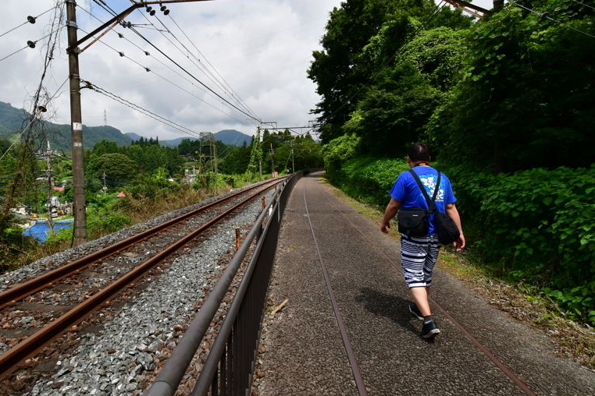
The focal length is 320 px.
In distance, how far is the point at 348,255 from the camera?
20.6 ft

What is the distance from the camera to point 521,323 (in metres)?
3.75

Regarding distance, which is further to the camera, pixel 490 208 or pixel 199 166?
pixel 199 166

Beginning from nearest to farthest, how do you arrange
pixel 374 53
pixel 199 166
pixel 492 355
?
pixel 492 355
pixel 374 53
pixel 199 166

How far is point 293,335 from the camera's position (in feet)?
11.3

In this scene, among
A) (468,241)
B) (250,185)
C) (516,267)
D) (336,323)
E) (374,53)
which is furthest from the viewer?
(250,185)

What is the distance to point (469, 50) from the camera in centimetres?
633

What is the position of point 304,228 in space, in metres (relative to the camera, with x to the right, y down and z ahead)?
(0.14, 0.81, 8.99)

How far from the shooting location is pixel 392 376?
9.12 ft

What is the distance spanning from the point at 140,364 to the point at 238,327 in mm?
1818

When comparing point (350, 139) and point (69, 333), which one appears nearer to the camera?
point (69, 333)

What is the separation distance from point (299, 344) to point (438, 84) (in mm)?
13655

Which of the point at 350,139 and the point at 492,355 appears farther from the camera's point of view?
the point at 350,139

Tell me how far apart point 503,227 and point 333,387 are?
4.17m

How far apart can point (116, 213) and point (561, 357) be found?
15.4 metres

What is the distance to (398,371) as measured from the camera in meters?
2.84

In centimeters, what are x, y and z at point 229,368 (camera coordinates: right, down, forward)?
(-38, 93, 179)

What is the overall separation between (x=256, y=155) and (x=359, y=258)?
42161mm

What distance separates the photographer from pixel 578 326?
3.63 meters

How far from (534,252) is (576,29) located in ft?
11.4

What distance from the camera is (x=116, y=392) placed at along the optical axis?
2842 mm

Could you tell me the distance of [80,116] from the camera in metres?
8.14

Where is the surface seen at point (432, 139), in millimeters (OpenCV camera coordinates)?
(3844, -1721, 9540)
